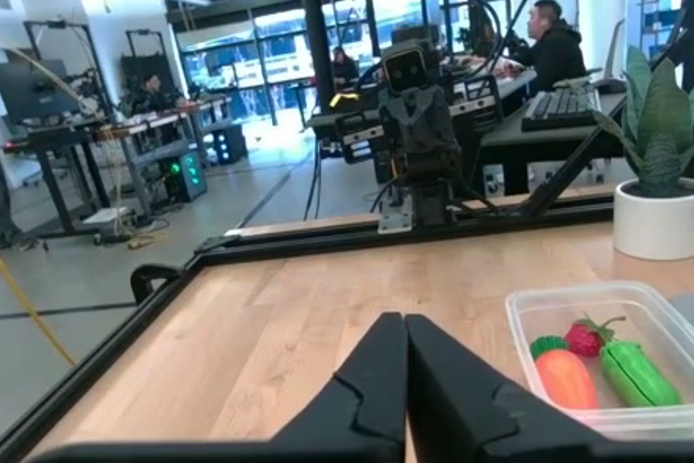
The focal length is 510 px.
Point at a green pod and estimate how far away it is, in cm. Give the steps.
Position in the image: (638, 381)
Endpoints: (618, 395), (653, 366)
Size in the image = √((653 - 618)² + (395 - 366)²) = 45 px
True size ≈ 3.2 cm
Depth = focal length × true size / size in the image = 510 × 3.2 / 45 = 36.3 cm
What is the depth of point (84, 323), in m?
2.76
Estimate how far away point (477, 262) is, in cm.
65.6
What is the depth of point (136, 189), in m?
4.49
